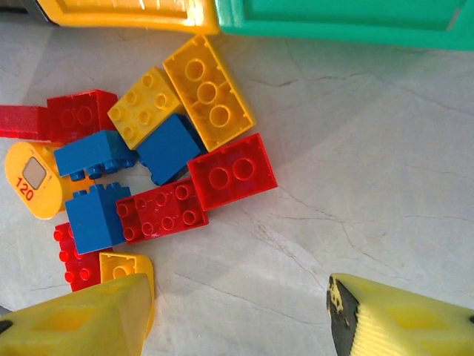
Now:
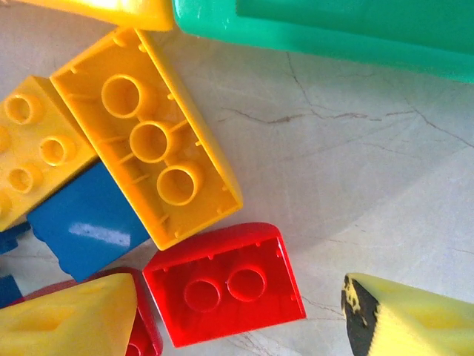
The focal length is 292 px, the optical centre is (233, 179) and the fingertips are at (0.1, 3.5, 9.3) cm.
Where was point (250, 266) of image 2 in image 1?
[245, 157]
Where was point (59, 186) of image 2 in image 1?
[161, 122]
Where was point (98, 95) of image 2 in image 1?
[183, 70]
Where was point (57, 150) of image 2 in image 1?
[162, 100]
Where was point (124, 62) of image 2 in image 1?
[196, 53]
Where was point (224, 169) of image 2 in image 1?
[245, 105]
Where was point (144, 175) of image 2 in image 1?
[204, 113]
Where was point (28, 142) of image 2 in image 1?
[149, 97]
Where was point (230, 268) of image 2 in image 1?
[234, 159]
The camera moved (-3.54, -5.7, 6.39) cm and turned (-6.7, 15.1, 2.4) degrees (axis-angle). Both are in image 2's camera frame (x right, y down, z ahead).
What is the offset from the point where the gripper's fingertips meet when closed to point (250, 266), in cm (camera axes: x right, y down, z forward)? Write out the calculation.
In image 1: (245, 157)
Lens distortion: small
Corrected for the turn = (245, 157) rotated by (6.7, -15.1, -2.4) degrees = (165, 122)
Parallax in y = 122 - 266 = -144 px
Pixels from centre = 122 - 179 = -57 px
Depth = (focal length * move down - pixels from centre * move ahead) / parallax = (292 * (-5.7) - (-57) * 6.39) / (-144) = (-1664.4 - (-364.23)) / (-144) = -1300.17 / (-144) = 9.0 cm
Right of the camera = (x - centre x) * depth / focal length = (250 - 233) * 9.0 / 292 = 0.5 cm
Down from the camera = (y - centre y) * depth / focal length = (266 - 179) * 9.0 / 292 = 2.7 cm
From the fingertips = (right, down, depth) - fingertips = (0.5, 2.7, 9.0) - (0.1, 3.5, 9.3) = (0.4, -0.8, -0.3) cm
Between the fingers? yes
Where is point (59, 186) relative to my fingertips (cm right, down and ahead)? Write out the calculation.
In image 1: (161, 122)
Lens distortion: small
Corrected for the turn = (161, 122) rotated by (6.7, -15.1, -2.4) degrees = (64, 82)
Parallax in y = 82 - 186 = -104 px
Pixels from centre = 82 - 179 = -97 px
Depth = (focal length * move down - pixels from centre * move ahead) / parallax = (292 * (-5.7) - (-97) * 6.39) / (-104) = (-1664.4 - (-619.83)) / (-104) = -1044.57 / (-104) = 10.0 cm
Right of the camera = (x - centre x) * depth / focal length = (59 - 233) * 10.0 / 292 = -6.0 cm
Down from the camera = (y - centre y) * depth / focal length = (186 - 179) * 10.0 / 292 = 0.2 cm
From the fingertips = (right, down, depth) - fingertips = (-6.0, 0.2, 10.0) - (0.1, 3.5, 9.3) = (-6.1, -3.3, 0.7) cm
Between the fingers? no
